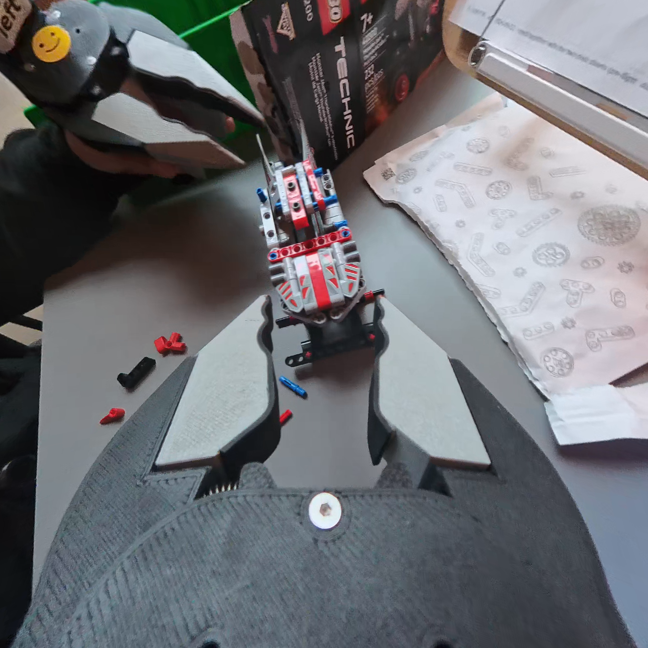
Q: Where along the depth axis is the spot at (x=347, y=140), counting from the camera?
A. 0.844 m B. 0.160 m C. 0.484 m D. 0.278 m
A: D.
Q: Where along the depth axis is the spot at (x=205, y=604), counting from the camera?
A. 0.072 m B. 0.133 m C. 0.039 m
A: C.
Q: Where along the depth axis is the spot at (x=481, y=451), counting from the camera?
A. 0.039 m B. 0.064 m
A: B.
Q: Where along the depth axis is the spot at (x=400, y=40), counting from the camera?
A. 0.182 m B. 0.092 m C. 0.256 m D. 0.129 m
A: C.
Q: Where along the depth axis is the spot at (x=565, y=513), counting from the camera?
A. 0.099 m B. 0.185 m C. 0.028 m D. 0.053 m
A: D.
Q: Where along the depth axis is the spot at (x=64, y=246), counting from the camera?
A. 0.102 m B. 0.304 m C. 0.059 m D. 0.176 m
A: B.
